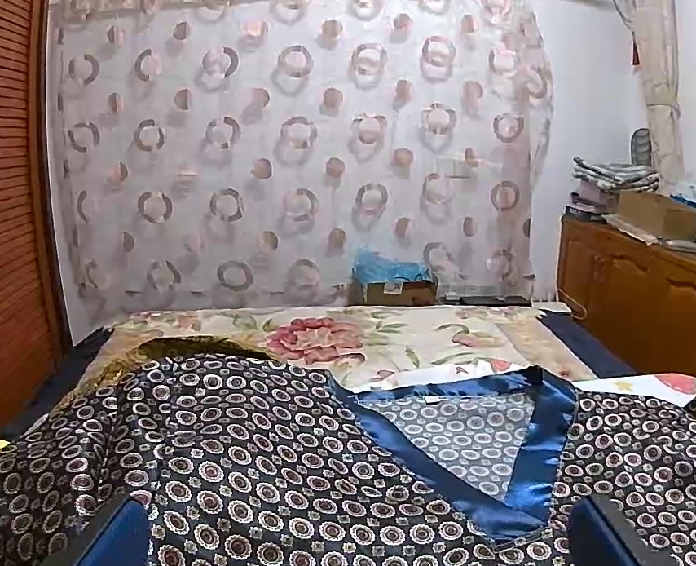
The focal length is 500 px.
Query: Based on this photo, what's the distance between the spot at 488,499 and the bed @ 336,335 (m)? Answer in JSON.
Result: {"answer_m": 1.038}
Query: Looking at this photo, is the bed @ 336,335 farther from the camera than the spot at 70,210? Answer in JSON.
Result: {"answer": false}
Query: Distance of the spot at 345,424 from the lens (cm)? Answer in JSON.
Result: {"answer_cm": 39.0}
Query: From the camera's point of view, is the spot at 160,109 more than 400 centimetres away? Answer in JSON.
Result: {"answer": false}
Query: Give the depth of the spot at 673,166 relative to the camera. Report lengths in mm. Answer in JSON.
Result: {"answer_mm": 1832}
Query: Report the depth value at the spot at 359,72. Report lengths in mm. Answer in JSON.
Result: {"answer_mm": 1997}
